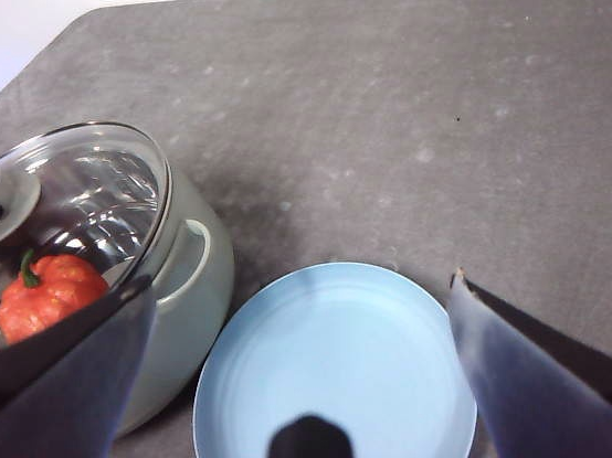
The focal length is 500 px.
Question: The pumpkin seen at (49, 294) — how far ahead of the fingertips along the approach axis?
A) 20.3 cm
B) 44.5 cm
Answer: A)

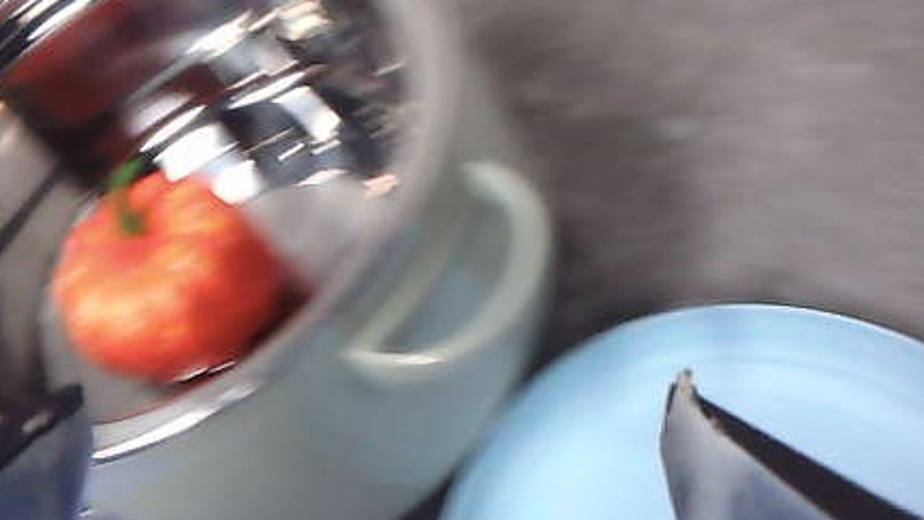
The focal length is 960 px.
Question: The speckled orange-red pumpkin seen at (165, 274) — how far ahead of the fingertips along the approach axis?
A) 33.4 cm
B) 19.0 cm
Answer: B)

